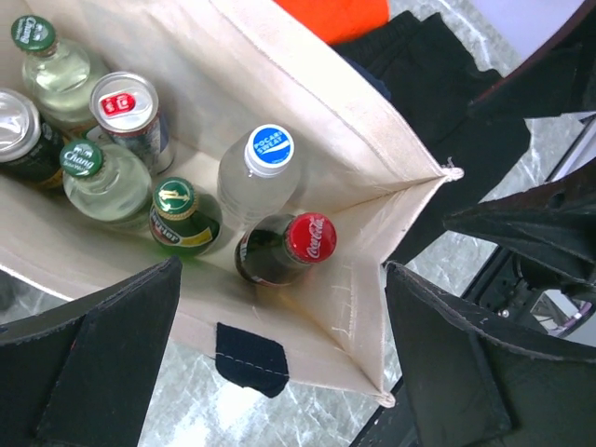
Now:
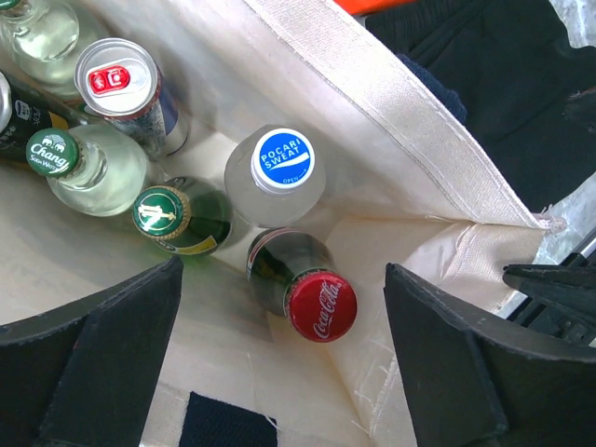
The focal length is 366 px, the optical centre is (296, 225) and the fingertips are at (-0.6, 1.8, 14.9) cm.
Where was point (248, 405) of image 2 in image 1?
[260, 334]
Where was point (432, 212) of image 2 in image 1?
[376, 182]
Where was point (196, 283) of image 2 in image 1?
[194, 275]
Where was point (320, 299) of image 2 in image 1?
[310, 230]
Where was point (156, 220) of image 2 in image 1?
[174, 201]
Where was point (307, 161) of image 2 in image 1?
[288, 147]
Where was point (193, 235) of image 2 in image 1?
[193, 227]
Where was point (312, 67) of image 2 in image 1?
[282, 70]
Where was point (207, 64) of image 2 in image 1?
[196, 86]
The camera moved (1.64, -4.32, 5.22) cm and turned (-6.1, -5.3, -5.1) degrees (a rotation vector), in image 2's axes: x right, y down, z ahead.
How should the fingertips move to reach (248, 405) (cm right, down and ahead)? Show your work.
In image 1: (260, 334)
Lens distortion: small
With the camera's turn undone = (260, 334) rotated by (6.1, 5.3, 5.1) degrees = (287, 290)
Shift in y = 290 - 405 = -115 px
Pixels from centre = 290 - 225 = 65 px
Depth = (focal length * move down - pixels from centre * move ahead) / shift = (366 * (-4.32) - 65 * 5.22) / (-115) = (-1581.12 - 339.3) / (-115) = -1920.42 / (-115) = 16.7 cm
Right of the camera = (x - centre x) * depth / focal length = (248 - 296) * 16.7 / 366 = -2.2 cm
Down from the camera = (y - centre y) * depth / focal length = (405 - 225) * 16.7 / 366 = 8.2 cm
From the fingertips = (right, down, depth) - fingertips = (-2.2, 8.2, 16.7) - (-0.6, 1.8, 14.9) = (-1.6, 6.4, 1.8) cm
Would closing now pinch that exact spot? no
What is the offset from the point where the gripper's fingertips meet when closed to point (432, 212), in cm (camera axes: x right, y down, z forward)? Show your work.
In image 1: (376, 182)
Lens distortion: small
With the camera's turn undone = (376, 182) rotated by (6.1, 5.3, 5.1) degrees = (420, 149)
Shift in y = 149 - 212 = -63 px
Pixels from centre = 149 - 225 = -76 px
Depth = (focal length * move down - pixels from centre * move ahead) / shift = (366 * (-4.32) - (-76) * 5.22) / (-63) = (-1581.12 - (-396.72)) / (-63) = -1184.4 / (-63) = 18.8 cm
Right of the camera = (x - centre x) * depth / focal length = (432 - 296) * 18.8 / 366 = 7.0 cm
Down from the camera = (y - centre y) * depth / focal length = (212 - 225) * 18.8 / 366 = -0.7 cm
From the fingertips = (right, down, depth) - fingertips = (7.0, -0.7, 18.8) - (-0.6, 1.8, 14.9) = (7.6, -2.5, 3.9) cm
Would closing now pinch that exact spot? no
